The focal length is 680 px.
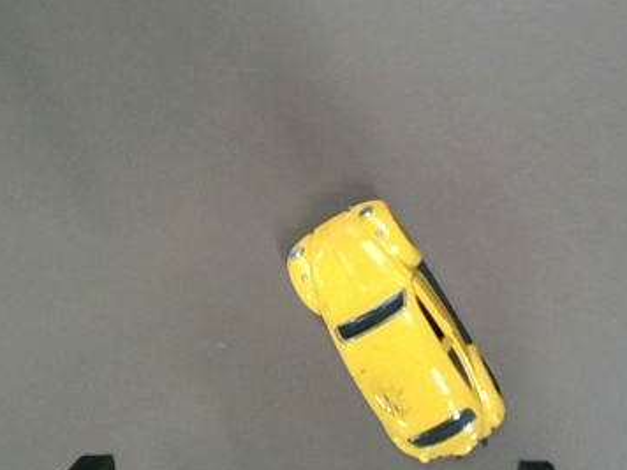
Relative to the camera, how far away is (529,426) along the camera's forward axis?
0.270 m

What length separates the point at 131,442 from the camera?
30.6 cm

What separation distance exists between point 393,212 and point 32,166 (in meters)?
0.153

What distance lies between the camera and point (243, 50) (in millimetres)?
270

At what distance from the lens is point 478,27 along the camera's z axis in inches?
9.87

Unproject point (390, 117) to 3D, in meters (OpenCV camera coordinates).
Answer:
(0.030, -0.046, 0.263)

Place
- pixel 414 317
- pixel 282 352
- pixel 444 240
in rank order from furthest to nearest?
pixel 282 352
pixel 444 240
pixel 414 317

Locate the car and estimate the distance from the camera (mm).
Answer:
(395, 352), 241 mm

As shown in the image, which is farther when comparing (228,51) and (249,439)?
(249,439)

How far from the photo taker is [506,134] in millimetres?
255

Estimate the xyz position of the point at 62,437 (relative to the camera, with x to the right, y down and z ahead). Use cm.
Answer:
(-11.1, 9.0, 31.2)

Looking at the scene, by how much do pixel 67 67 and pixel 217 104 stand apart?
0.065 metres

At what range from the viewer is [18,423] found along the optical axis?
31.5 cm

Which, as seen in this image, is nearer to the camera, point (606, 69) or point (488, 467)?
point (606, 69)

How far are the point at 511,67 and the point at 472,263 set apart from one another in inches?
3.01

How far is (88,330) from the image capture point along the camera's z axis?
0.989 feet

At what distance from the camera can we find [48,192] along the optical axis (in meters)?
0.295

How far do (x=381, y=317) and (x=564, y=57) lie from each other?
118 mm
